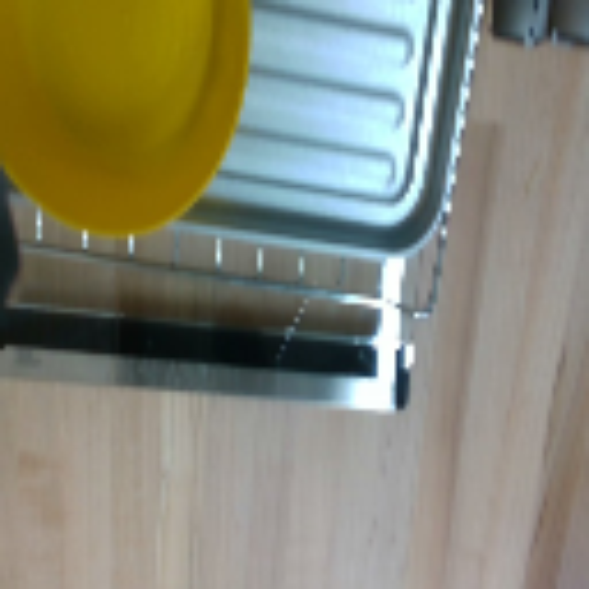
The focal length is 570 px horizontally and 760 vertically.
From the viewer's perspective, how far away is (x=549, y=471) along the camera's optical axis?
1.481ft

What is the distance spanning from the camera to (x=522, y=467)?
0.449m

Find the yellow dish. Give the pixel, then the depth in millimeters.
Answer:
[112, 98], 284 millimeters

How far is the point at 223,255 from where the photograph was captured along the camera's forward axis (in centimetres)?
39.4

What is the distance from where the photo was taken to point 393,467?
442mm

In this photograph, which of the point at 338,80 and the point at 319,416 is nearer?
the point at 338,80

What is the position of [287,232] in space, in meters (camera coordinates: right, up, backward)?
(-0.004, 0.025, -0.306)

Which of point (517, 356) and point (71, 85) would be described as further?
point (517, 356)

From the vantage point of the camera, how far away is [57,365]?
38.6 cm

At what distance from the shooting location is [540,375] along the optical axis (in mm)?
434

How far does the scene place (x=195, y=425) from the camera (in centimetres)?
42.2

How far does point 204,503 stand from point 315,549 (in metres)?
0.092

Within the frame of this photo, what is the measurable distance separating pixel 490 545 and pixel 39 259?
1.241 feet

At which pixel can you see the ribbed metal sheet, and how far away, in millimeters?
(347,126), 301 millimeters

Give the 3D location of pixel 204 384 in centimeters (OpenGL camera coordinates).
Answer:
(-6.1, -4.6, -38.5)

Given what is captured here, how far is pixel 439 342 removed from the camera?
423mm

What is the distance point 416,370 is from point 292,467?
0.359ft

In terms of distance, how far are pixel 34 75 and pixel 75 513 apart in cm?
25.8
